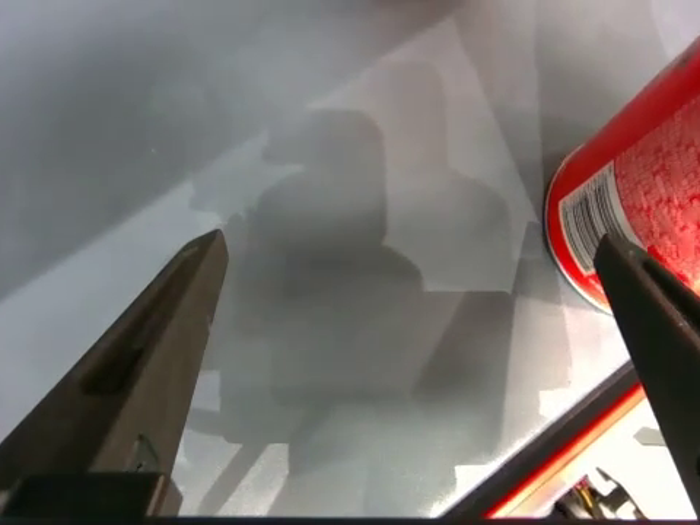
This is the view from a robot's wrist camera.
Could you estimate how far pixel column 557, row 174 is from the camera?
That's 6.2 inches.
Is the camera more than 2.6 inches away from pixel column 401, row 362? (yes/no)
yes
Say the depth of pixel column 375, row 113.
That's 6.7 inches.
Report the depth value at pixel column 621, row 416.
Pixel column 621, row 416 sits about 5.7 inches away.
